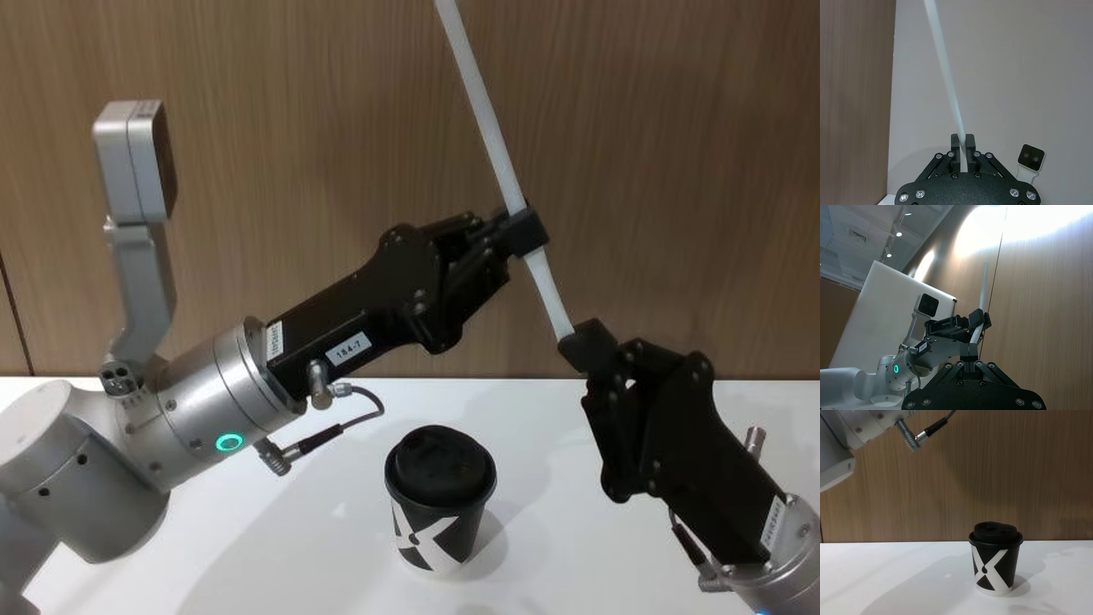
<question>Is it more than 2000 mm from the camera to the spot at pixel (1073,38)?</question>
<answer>No.</answer>
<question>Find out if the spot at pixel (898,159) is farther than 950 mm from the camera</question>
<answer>No.</answer>
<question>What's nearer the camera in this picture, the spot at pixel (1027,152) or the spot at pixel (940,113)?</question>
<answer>The spot at pixel (1027,152).</answer>
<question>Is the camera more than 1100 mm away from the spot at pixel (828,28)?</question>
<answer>No.</answer>
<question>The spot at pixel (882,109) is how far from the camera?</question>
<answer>694 mm.</answer>
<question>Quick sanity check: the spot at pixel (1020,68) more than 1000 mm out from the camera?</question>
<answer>No.</answer>
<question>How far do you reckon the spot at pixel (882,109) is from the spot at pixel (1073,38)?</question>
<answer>811 mm.</answer>
